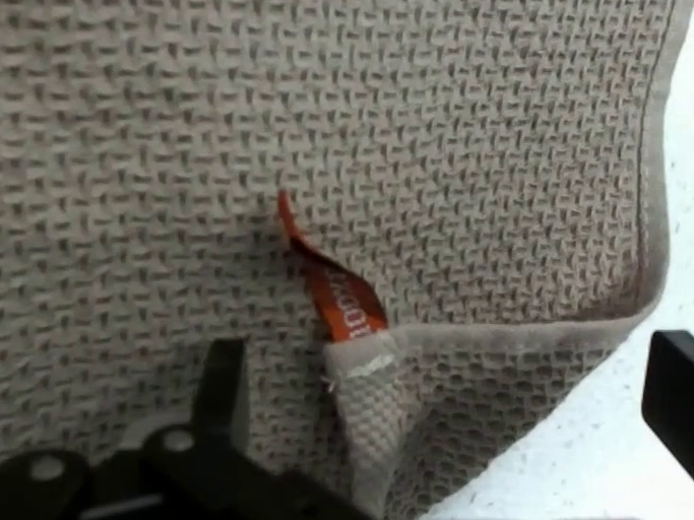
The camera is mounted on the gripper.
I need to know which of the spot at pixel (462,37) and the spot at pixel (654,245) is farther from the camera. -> the spot at pixel (654,245)
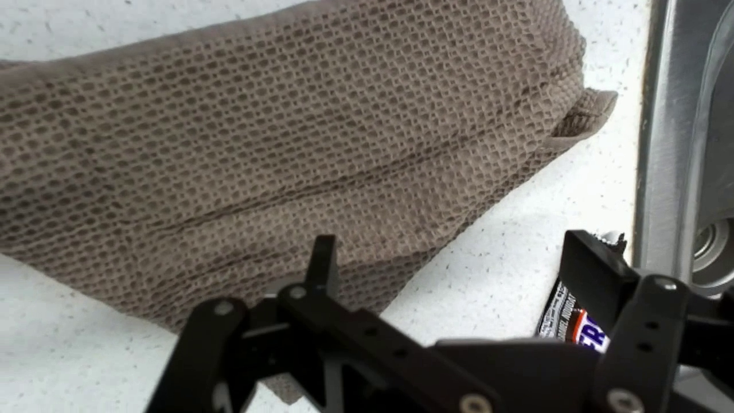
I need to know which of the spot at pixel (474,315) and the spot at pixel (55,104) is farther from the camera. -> the spot at pixel (474,315)
